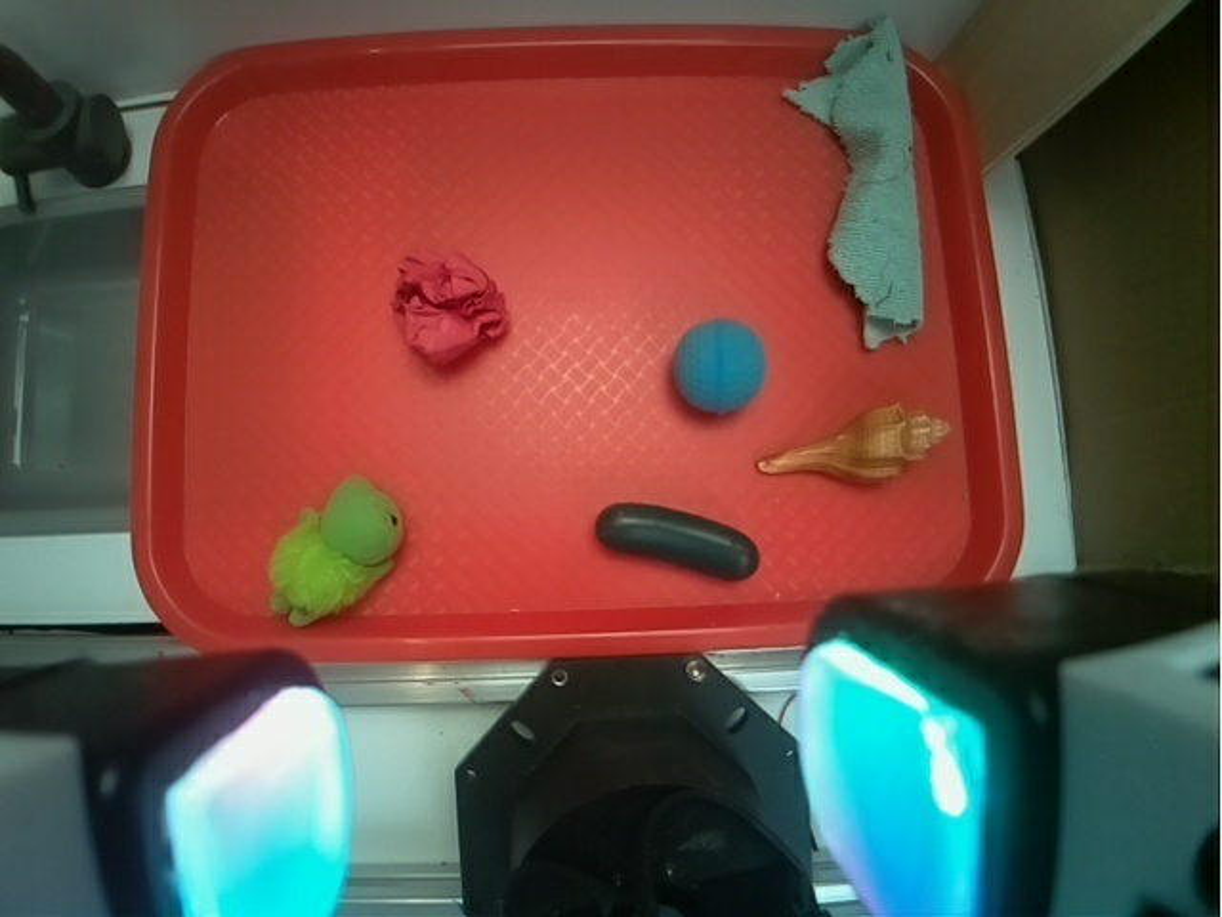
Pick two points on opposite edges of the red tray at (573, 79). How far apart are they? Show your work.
Physical size: about 40.8 cm
Opposite edges: (139, 360), (999, 326)
Size in pixels = sqrt((999 - 139)^2 + (360 - 326)^2) = 861 px
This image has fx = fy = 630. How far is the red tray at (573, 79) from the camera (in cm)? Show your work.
Distance from the camera = focal length * physical size / size in pixels = 630 * 40.8 / 861 = 29.9 cm
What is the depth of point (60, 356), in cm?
29.7
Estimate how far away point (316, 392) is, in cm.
29.6
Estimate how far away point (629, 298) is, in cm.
30.4
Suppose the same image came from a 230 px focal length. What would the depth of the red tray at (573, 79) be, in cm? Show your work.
Distance from the camera = focal length * physical size / size in pixels = 230 * 40.8 / 861 = 10.9 cm
